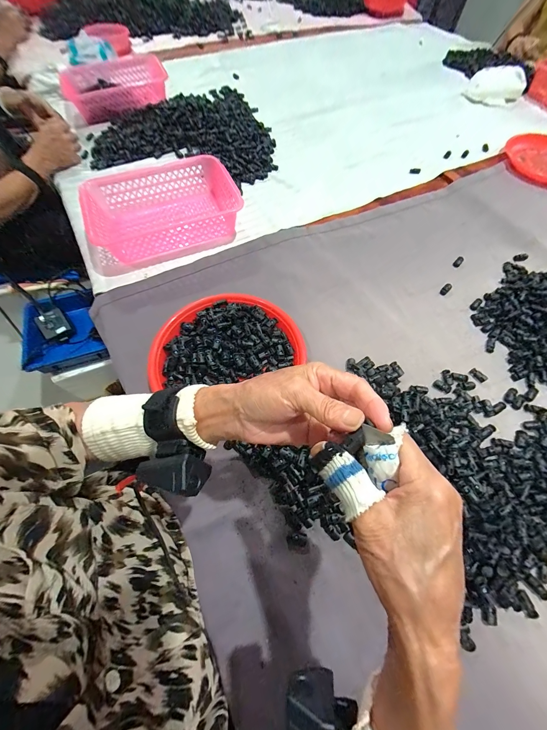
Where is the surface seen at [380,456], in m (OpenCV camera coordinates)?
(0.069, 0.059, 0.178)

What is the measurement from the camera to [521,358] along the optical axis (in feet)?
1.627

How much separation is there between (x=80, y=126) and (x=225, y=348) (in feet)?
3.394

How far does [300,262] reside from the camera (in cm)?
59.9

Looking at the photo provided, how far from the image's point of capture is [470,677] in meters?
0.312

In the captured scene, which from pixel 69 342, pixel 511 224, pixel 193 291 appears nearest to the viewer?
pixel 193 291

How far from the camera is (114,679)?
217mm

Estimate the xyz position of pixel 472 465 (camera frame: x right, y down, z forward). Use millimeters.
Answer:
(275, 139, 380)

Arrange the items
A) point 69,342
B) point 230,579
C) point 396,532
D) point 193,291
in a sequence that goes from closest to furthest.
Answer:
point 396,532, point 230,579, point 193,291, point 69,342

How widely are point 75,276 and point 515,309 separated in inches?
46.31

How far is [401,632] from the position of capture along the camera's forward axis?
5.63 inches

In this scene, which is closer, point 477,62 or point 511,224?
point 511,224

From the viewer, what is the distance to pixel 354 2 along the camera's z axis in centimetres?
146.7

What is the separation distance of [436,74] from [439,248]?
1019 mm

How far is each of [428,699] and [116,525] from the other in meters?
0.316

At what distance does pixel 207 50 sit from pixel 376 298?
1381mm

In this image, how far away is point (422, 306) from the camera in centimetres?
56.3

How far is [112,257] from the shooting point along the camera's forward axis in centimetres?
59.8

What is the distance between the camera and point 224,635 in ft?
1.065

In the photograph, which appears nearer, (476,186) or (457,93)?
(476,186)

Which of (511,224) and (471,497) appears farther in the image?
(511,224)

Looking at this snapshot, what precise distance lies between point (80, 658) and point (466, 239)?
877 mm

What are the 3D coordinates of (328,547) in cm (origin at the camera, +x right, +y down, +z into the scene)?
(7.5, 24.7, 37.3)
